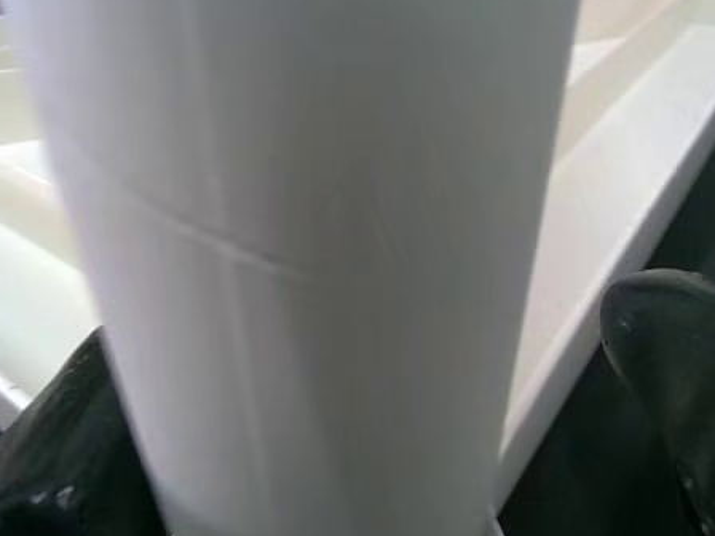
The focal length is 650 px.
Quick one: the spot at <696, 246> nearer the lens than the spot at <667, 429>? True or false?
False
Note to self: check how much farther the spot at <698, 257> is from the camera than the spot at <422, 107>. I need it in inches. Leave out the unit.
5.7
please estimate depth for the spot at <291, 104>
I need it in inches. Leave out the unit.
1.8
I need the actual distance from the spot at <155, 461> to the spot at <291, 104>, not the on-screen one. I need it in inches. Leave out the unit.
1.5
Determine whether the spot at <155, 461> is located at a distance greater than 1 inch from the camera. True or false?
True
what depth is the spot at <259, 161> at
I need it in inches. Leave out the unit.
1.9
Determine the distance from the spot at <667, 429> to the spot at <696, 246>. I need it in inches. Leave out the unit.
5.1
